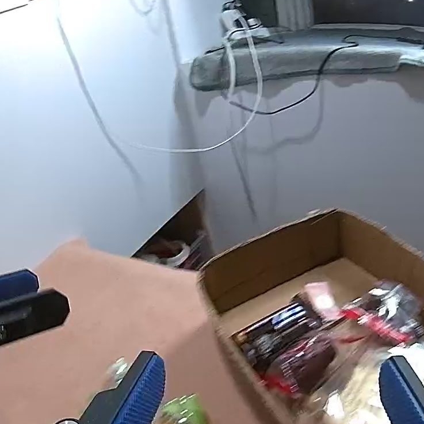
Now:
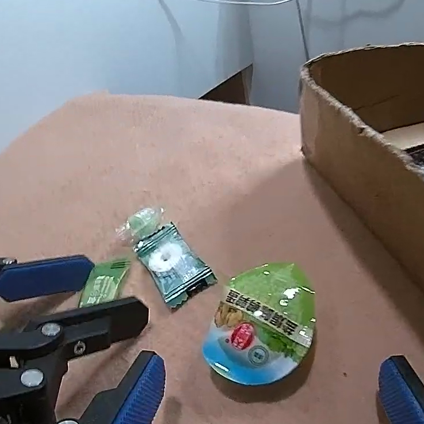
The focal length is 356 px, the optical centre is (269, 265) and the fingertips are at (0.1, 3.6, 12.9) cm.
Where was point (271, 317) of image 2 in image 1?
[183, 423]
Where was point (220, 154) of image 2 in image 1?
[162, 316]
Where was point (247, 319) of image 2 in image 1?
out of view
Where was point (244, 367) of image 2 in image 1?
out of view
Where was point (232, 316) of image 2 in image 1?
[166, 423]
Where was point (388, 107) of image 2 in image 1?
[266, 275]
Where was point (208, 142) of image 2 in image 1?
[155, 305]
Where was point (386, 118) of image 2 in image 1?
[267, 282]
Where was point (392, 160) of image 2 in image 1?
[228, 349]
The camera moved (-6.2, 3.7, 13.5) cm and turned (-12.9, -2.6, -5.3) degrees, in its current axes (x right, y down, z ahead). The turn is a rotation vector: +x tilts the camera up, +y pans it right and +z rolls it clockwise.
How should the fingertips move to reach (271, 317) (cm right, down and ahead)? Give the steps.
In image 1: (183, 423)
Lens distortion: too large to triangulate
Estimated depth ≈ 12.7 cm
Right of the camera = (x - centre x) * depth / focal length = (271 - 269) * 12.7 / 356 = 0.1 cm
Down from the camera = (y - centre y) * depth / focal length = (317 - 265) * 12.7 / 356 = 1.9 cm
From the fingertips = (right, down, depth) - fingertips = (0.1, 1.9, 12.7) - (0.1, 3.6, 12.9) = (0.0, -1.7, -0.2) cm
Between the fingers? maybe
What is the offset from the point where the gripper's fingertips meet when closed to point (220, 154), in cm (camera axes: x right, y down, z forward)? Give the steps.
In image 1: (162, 316)
Lens distortion: too large to triangulate
Estimated depth ≈ 22.5 cm
Right of the camera ≈ -3.3 cm
Down from the camera ≈ -7.3 cm
From the fingertips = (right, down, depth) - fingertips = (-3.3, -7.3, 22.5) - (0.1, 3.6, 12.9) = (-3.4, -10.9, 9.6) cm
Between the fingers? no
